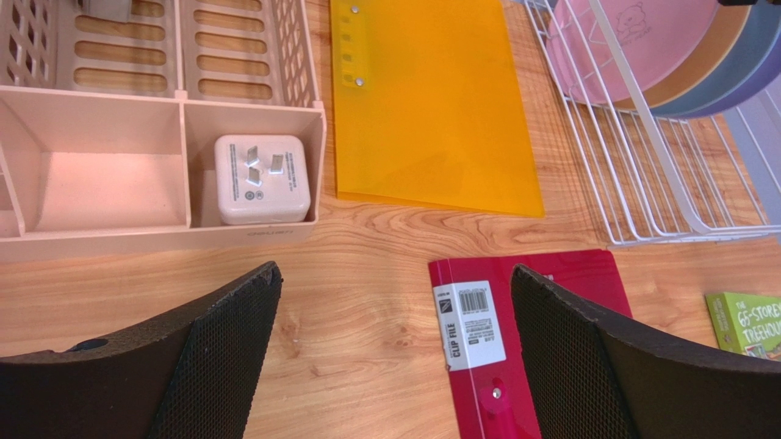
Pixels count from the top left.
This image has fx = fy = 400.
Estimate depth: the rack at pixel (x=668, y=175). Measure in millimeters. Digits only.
370
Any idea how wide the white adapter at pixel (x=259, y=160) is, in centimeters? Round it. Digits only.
6
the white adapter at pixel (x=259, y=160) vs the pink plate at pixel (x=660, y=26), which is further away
pink plate
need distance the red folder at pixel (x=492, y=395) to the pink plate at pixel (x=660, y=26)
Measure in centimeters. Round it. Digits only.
43
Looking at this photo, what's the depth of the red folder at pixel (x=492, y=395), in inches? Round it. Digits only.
13
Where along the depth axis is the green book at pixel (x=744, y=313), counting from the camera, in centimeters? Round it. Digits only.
49
